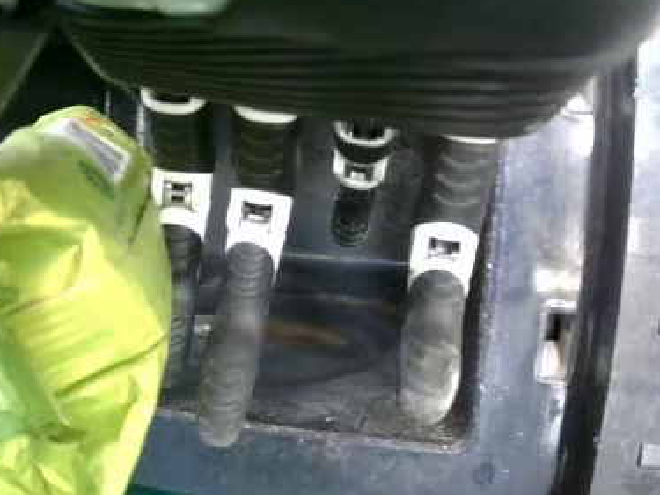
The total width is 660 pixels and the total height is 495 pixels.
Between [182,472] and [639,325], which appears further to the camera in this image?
[182,472]

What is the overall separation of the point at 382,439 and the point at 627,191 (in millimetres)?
124

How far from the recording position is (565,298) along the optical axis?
217 mm

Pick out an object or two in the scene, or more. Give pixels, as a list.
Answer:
- packet [39, 321]

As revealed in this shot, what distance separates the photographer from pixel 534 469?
222 mm

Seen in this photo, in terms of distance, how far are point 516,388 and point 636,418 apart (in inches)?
1.84

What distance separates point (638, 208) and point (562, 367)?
0.217 feet

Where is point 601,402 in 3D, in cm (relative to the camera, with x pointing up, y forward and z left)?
(-5.0, 19.3, -8.7)

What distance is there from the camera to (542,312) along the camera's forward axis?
0.219m

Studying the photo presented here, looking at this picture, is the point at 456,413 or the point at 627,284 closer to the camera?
the point at 627,284

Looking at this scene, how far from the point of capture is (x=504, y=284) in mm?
222

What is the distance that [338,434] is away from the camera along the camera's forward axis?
240 millimetres

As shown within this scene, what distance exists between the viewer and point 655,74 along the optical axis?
6.96 inches

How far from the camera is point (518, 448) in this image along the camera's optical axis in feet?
0.733

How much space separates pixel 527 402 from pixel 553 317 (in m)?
0.032

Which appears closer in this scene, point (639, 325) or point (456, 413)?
point (639, 325)

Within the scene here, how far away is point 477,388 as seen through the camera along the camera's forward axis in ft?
0.742

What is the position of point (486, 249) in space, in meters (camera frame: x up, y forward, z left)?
(-0.001, 0.223, -0.055)
